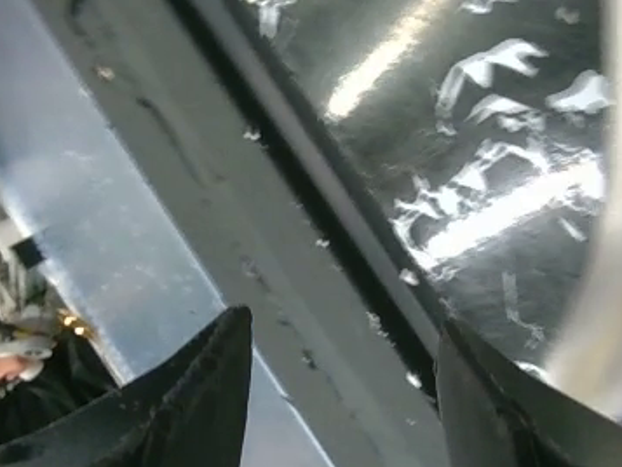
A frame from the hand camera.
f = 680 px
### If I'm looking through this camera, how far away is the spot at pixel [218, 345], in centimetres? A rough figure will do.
12cm

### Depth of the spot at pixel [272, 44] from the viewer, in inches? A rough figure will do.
9in

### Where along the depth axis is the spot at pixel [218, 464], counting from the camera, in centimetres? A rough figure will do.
11cm

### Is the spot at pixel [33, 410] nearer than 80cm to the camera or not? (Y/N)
N

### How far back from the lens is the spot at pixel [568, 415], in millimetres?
87mm

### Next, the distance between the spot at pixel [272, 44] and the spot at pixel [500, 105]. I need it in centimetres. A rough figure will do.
9cm

